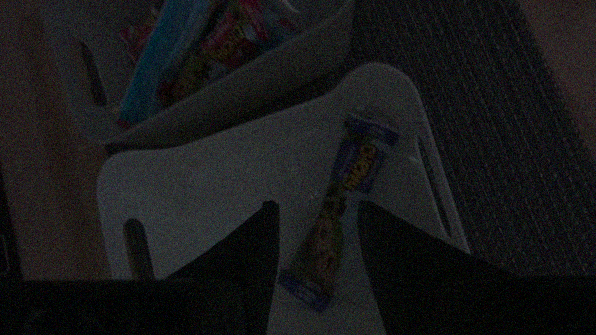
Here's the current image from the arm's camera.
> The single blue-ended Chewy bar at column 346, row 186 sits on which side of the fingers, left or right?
right
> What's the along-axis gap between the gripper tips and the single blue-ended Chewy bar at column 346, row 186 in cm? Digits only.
8.8
